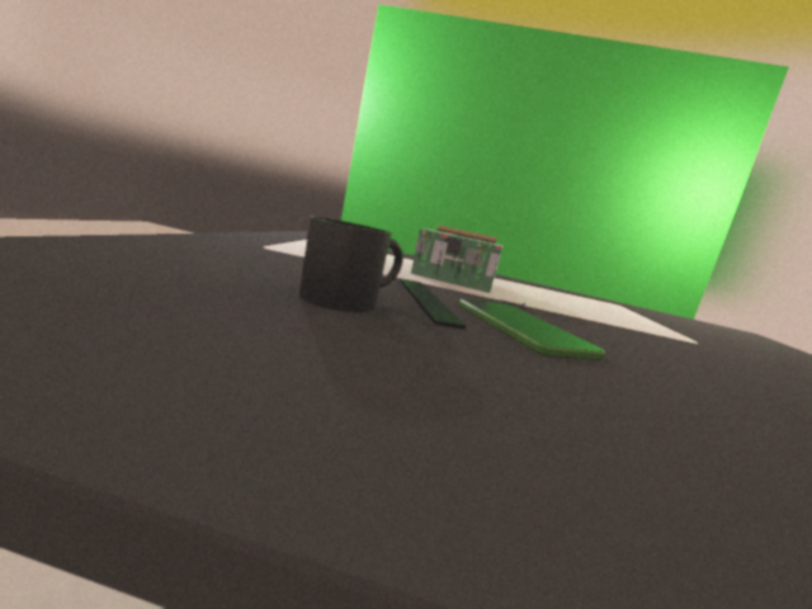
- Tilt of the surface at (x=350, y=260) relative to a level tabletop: 89 deg
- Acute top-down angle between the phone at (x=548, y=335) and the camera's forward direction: 24 deg
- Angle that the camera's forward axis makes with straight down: 78 deg
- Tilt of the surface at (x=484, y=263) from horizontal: 90 deg
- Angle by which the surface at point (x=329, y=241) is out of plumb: 1 deg
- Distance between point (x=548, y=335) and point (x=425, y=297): 13.6 cm
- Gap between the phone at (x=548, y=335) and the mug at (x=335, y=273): 8.5 cm
